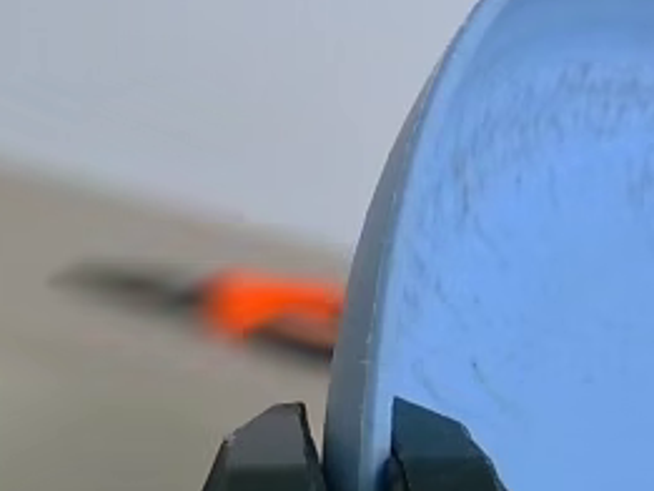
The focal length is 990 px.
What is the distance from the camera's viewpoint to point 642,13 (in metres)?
0.173

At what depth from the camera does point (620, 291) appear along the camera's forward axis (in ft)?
0.508

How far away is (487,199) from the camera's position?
0.460 ft

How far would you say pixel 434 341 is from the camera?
0.124 meters

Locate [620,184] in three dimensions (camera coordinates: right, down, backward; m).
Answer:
(0.046, -0.009, -0.164)

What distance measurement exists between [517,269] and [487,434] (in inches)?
1.04

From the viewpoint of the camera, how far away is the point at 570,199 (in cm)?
15.3

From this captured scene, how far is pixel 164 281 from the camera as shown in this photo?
1.721ft

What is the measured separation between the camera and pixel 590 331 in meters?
0.146

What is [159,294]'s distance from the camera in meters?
0.512

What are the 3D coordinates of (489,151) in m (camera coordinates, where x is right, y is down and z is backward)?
(0.023, -0.013, -0.143)

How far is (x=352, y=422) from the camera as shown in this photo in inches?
3.28

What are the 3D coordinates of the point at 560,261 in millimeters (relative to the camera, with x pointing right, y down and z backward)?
(34, 3, -147)
